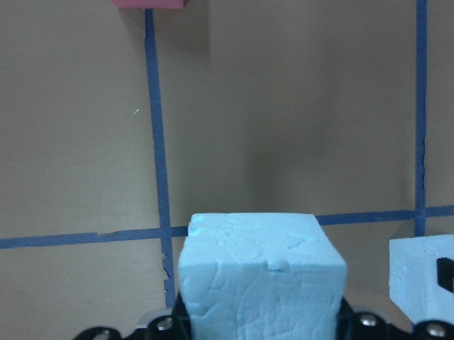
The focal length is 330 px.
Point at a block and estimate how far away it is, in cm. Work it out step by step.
Position in the image: (262, 275)
Edges: (179, 276), (345, 276)
Size in pixels = 345 - 179 = 166 px
Physical size ≈ 5.8 cm
Distance = focal length × physical size / size in pixels = 330 × 5.8 / 166 = 11.5 cm
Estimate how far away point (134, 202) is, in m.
0.31
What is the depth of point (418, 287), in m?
0.27
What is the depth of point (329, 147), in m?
0.30
